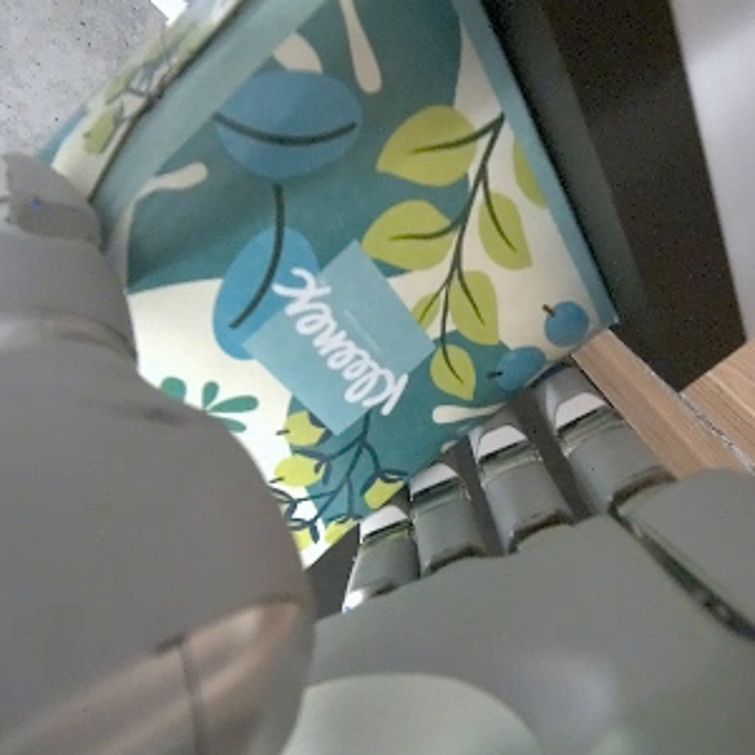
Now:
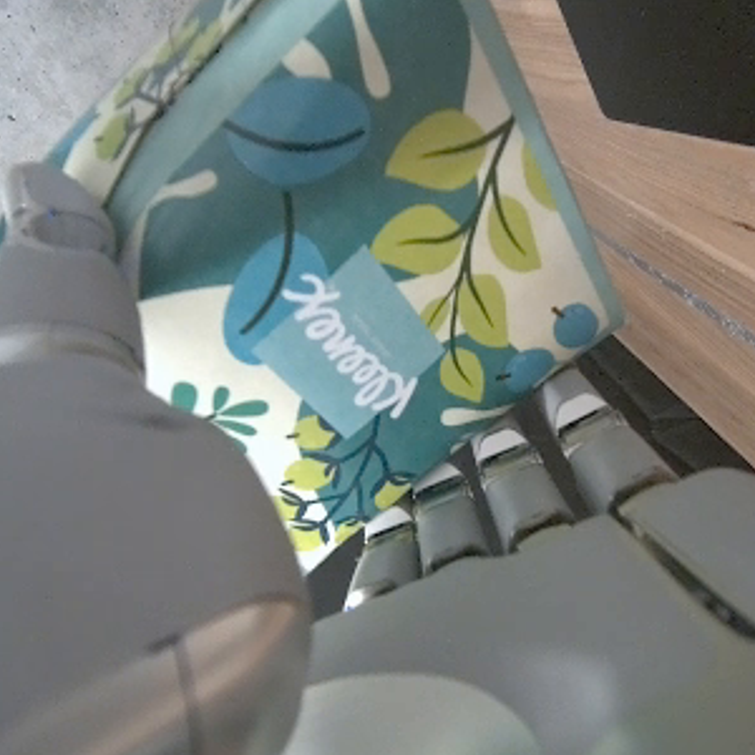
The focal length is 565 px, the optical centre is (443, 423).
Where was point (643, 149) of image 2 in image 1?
hidden
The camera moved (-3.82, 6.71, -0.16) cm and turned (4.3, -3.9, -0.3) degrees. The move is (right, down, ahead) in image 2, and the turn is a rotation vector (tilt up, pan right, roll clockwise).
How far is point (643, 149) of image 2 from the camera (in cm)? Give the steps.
Match in image 1: hidden, so can't triangulate
Depth ≈ 45.3 cm
